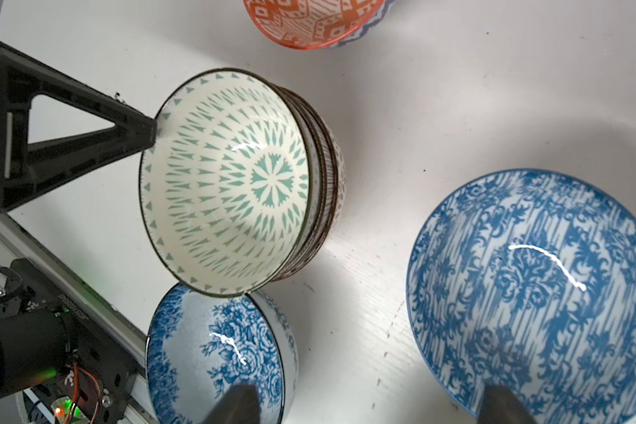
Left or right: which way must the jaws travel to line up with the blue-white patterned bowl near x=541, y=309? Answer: right
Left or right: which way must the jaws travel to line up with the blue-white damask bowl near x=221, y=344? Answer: left
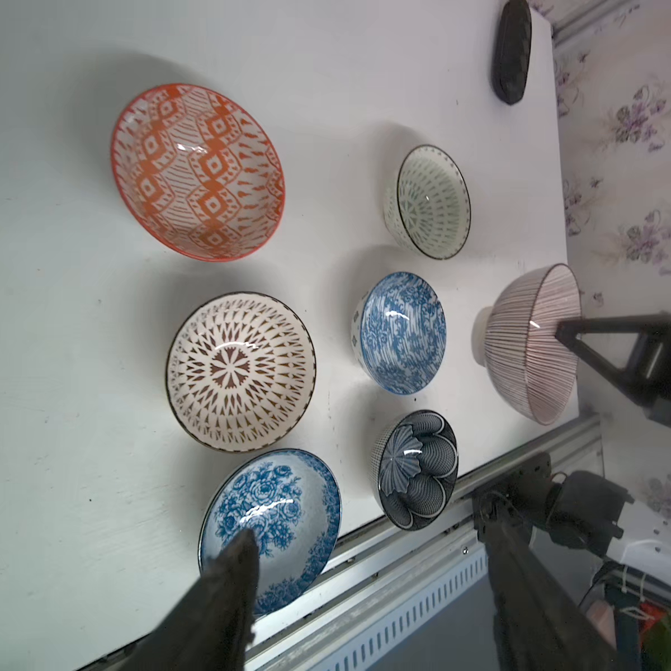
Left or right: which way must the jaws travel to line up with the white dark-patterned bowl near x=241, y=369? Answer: left
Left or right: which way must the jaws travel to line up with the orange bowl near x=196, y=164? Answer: left
